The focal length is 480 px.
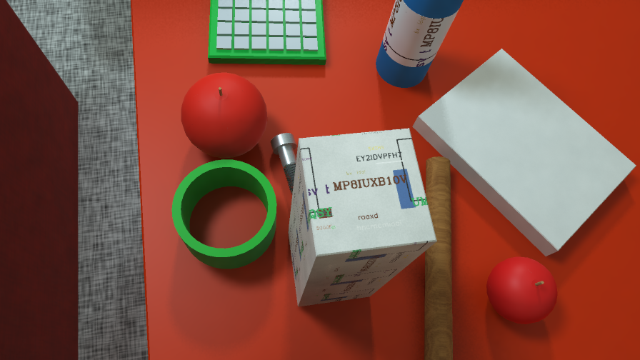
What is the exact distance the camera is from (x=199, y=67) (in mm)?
534

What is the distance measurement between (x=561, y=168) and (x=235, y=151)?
33.3 centimetres

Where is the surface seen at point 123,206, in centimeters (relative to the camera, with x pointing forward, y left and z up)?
(121.5, 49.4, -6.6)

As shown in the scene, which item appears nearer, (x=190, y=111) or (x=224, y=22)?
(x=190, y=111)

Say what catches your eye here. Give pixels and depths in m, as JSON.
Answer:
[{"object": "box", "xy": [524, 151], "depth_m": 0.503}, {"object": "bolt", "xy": [286, 154], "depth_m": 0.481}]

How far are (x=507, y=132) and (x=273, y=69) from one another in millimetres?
263

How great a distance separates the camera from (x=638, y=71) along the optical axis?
0.589 m

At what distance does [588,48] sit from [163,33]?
1.676 feet

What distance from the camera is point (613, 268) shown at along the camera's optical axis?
0.489 metres

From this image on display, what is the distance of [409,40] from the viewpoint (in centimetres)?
47.6

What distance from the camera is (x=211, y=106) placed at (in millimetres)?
432

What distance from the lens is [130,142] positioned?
128.2 cm

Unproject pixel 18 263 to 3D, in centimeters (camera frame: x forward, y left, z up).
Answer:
(86.4, 54.0, -15.0)

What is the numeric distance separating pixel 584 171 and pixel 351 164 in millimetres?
337

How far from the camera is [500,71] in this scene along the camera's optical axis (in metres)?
0.539

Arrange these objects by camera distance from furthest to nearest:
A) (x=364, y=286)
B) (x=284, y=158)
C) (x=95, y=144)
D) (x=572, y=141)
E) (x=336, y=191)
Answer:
(x=95, y=144)
(x=572, y=141)
(x=284, y=158)
(x=364, y=286)
(x=336, y=191)

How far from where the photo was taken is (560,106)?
1.735 ft

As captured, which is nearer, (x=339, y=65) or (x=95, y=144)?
(x=339, y=65)
